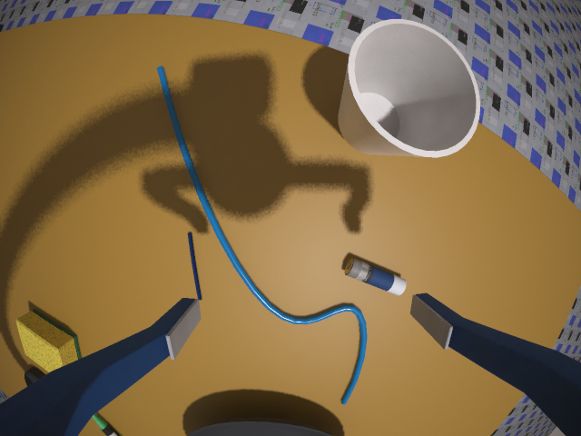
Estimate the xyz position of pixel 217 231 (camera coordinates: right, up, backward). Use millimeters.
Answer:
(-54, -10, -187)

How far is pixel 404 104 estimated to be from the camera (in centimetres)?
16.5

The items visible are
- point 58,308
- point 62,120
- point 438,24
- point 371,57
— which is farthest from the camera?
point 438,24

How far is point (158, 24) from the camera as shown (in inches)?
6.69

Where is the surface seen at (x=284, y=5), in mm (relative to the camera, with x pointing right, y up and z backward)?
(-24, 876, -823)

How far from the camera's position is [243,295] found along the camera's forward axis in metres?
0.199

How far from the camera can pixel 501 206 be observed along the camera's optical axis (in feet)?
0.630

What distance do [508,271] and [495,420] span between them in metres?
0.292

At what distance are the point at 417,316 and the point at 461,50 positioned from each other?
1325 millimetres

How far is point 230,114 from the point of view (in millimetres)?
182

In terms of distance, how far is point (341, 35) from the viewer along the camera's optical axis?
2.763 feet

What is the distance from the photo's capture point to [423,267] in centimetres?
19.8

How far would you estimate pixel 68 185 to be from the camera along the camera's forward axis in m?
0.186

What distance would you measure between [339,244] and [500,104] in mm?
1306

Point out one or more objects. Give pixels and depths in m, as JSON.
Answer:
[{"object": "marker", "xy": [105, 426], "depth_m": 0.213}, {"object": "cup", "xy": [408, 93], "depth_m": 0.154}, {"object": "battery", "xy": [375, 276], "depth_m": 0.183}, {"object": "sponge", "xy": [47, 341], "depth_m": 0.170}]

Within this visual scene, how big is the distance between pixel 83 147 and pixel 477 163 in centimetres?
36.2

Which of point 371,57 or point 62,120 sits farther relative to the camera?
point 62,120

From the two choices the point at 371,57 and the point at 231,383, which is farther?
the point at 231,383
